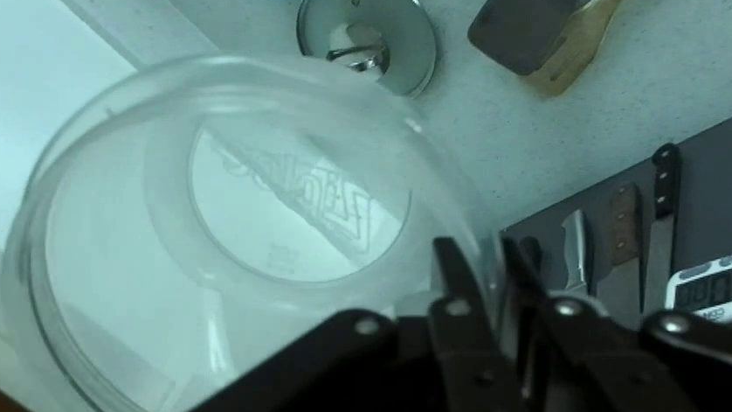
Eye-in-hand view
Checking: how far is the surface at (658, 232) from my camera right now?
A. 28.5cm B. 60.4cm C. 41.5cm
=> B
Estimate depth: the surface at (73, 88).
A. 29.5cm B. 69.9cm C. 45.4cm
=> B
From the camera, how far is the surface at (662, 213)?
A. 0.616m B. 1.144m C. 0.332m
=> A
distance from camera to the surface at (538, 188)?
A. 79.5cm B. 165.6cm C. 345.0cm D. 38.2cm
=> A
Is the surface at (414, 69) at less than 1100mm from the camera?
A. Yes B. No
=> A
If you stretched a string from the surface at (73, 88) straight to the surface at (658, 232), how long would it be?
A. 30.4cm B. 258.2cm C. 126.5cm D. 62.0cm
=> D
